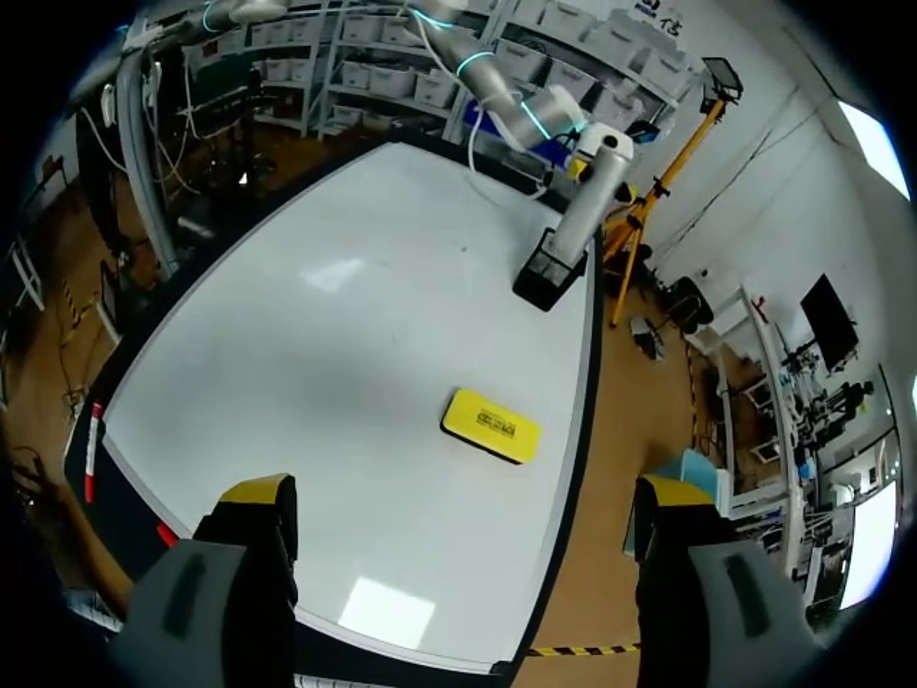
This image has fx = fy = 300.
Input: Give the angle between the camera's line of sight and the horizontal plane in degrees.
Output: 54
